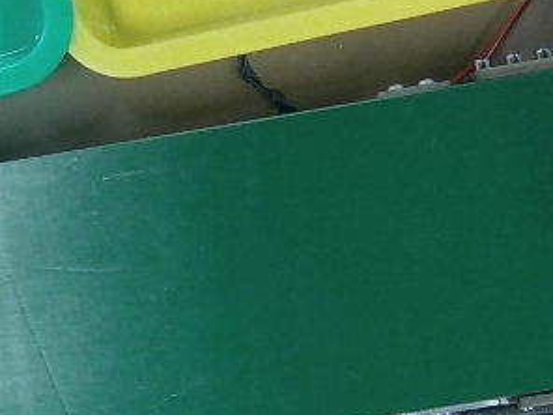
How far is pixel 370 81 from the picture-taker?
0.474m

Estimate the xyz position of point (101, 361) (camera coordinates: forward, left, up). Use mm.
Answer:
(403, 83, -73)

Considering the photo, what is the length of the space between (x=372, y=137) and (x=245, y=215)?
0.224 ft

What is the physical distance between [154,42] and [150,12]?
32 mm

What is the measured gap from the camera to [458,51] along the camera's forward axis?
474 mm

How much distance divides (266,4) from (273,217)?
0.131m

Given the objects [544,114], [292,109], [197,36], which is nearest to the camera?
[544,114]

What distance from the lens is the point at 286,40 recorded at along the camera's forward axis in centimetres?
44.4

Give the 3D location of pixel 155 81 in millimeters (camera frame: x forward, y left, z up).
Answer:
(472, 65, 67)

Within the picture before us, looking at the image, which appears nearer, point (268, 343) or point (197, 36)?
point (268, 343)

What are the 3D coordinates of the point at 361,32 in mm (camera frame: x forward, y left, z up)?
(473, -45, 92)

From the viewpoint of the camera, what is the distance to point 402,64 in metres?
0.473

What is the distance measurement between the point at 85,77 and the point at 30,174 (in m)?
0.089

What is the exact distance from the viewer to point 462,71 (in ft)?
1.551

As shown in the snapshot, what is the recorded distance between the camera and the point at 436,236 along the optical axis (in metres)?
0.402

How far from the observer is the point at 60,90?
47.1cm

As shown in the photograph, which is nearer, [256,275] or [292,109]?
[256,275]

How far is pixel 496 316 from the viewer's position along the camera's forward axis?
403 mm

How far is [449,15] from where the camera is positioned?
472 millimetres

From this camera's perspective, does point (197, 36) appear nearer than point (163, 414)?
No

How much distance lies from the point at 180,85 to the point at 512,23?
0.180 m

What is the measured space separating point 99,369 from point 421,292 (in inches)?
6.14

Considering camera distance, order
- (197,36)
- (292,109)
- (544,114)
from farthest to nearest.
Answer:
(292,109), (197,36), (544,114)
